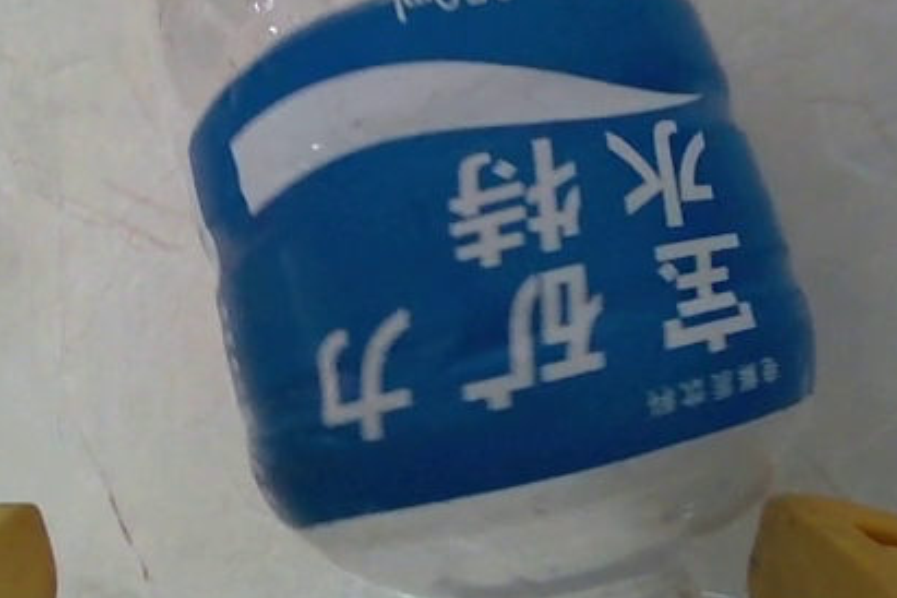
Query: Please report the distance between the fingertips and the bottle seen at (511, 304). (Unit: cm)
Result: Distance from the fingertips to the bottle seen at (511, 304): 3.8 centimeters.
Query: tool tip to the blue label seen at (492, 221), in tool frame
(Unit: cm)
Result: I can touch the blue label seen at (492, 221) with my fingertips by moving 0.7 centimeters right, 4.1 centimeters up and 0.4 centimeters back.
